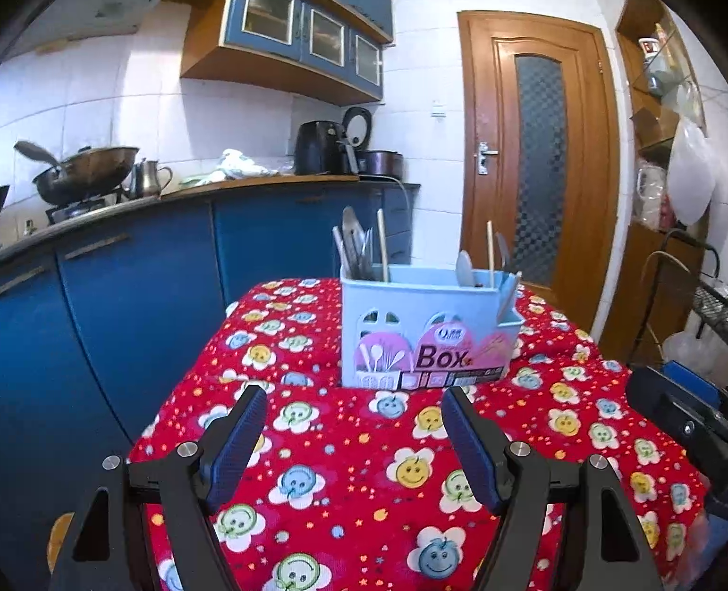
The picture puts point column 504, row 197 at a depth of 1.333 meters.
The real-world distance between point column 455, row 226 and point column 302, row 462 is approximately 1.552 meters.
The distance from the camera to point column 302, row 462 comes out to 0.193 meters.
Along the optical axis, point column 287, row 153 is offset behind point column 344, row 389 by 1.079 meters.
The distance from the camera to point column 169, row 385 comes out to 0.564 meters.
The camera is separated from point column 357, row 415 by 0.245 meters.
